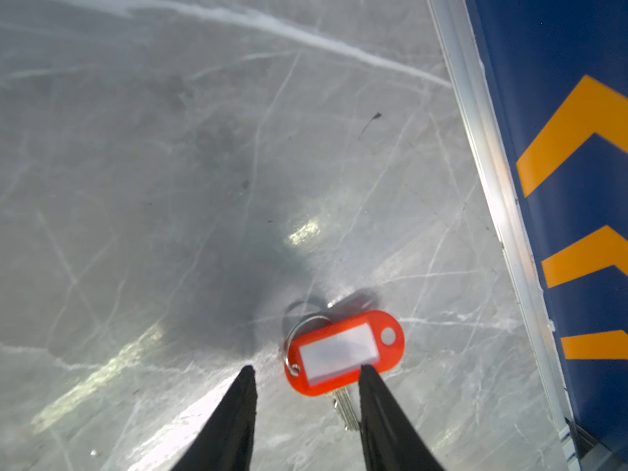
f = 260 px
Check: the red-orange key at (x=343, y=352) nearer than 2 inches to camera? Return a boolean.

False

Along the viewing direction, how far away is the grey table at (x=103, y=163)?

3.0 inches

Depth check: is the blue wall at (x=592, y=61) in front of point (x=557, y=110) from the camera's point of view? Return a boolean.

True

